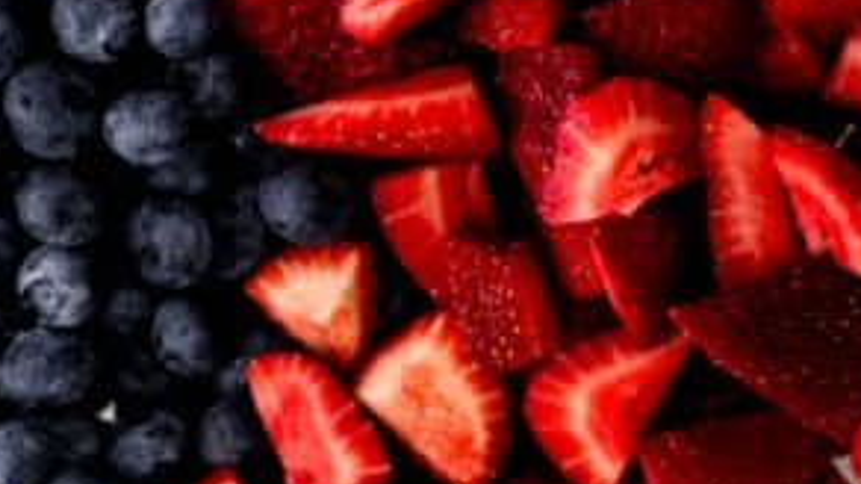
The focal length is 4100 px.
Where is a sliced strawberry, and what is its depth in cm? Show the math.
Location: (396, 119)
Edges: (263, 128), (487, 113)
Apparent span = √((487 - 263)² + (128 - 113)²) = 225 px
Physical span ≈ 3.5 cm
Depth = focal length × physical span / apparent span = 4100 × 3.5 / 225 = 63.8 cm
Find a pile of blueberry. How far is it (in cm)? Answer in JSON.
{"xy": [60, 172], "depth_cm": 63.8}
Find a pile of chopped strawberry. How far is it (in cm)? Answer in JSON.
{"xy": [600, 157], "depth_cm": 62.0}
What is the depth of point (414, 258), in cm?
64.0
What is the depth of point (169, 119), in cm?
63.0
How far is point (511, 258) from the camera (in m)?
0.633
